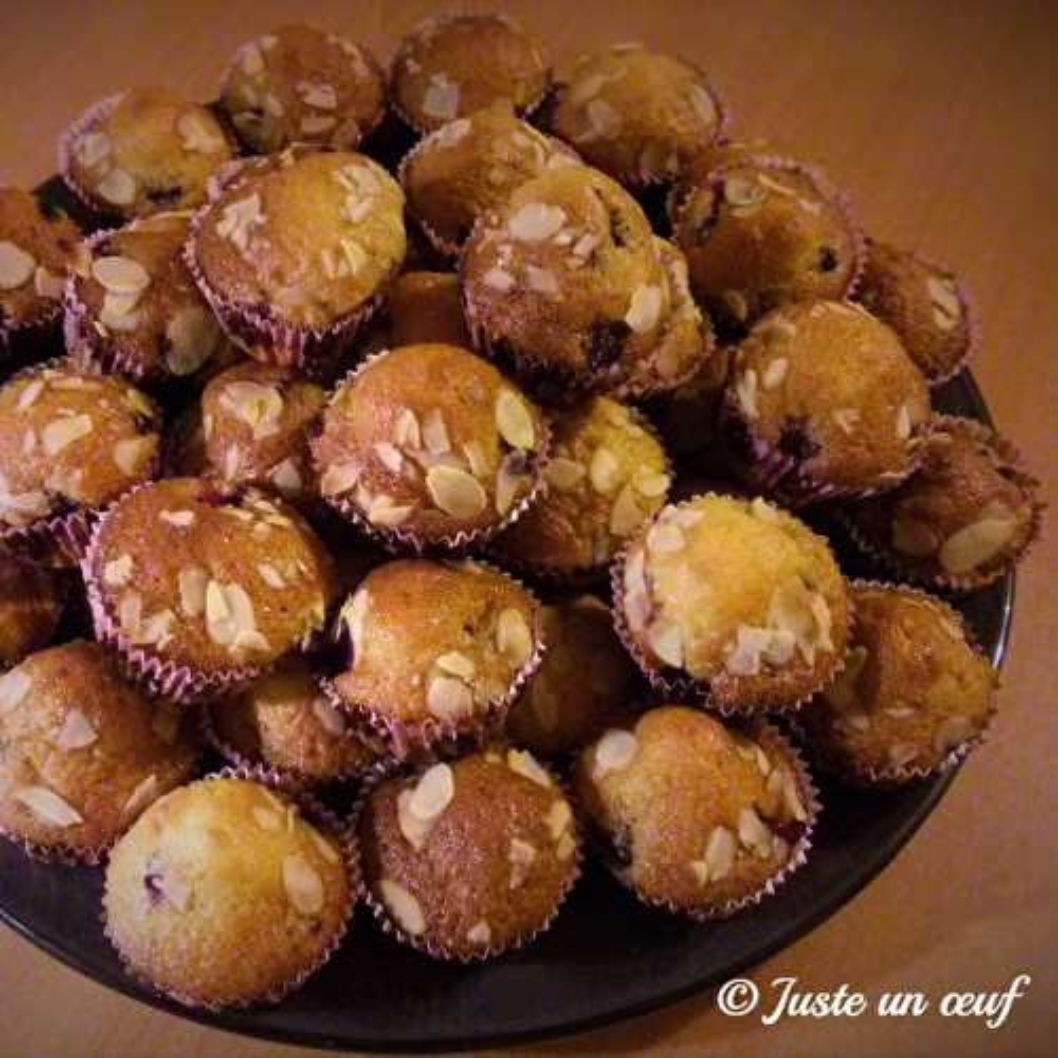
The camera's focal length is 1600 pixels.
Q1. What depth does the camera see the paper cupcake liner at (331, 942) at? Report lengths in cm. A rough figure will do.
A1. 36 cm

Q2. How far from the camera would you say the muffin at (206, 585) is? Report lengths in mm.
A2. 370 mm

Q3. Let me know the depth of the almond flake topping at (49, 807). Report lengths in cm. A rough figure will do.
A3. 37 cm

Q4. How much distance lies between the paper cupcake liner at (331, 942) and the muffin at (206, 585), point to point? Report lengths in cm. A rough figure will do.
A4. 9 cm

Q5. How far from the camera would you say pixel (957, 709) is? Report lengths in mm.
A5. 397 mm

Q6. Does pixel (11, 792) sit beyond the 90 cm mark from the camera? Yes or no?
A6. no

